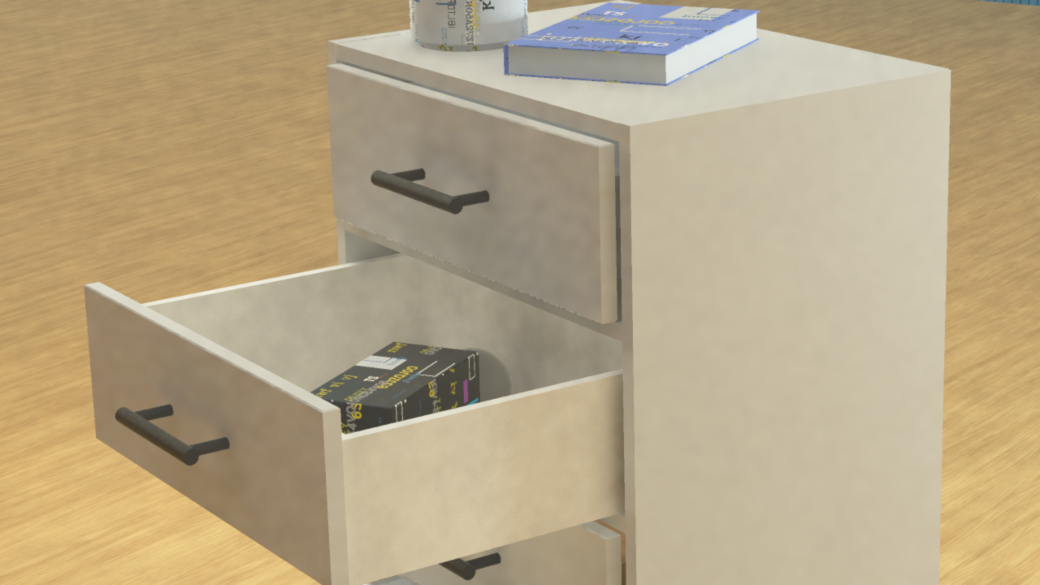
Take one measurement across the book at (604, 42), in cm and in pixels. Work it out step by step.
Physical span ~ 15.9 cm
Endpoints: (520, 38), (739, 49)
Span in the image = sqrt((739 - 520)**2 + (49 - 38)**2) = 219 px
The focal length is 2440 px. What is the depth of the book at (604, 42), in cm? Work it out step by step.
Depth = focal length * physical span / span in the image = 2440 * 15.9 / 219 = 177.2 cm
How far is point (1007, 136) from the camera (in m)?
3.780
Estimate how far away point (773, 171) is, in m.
1.556
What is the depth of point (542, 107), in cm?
156.3
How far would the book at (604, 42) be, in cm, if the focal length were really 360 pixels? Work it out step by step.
Depth = focal length * physical span / span in the image = 360 * 15.9 / 219 = 26.1 cm
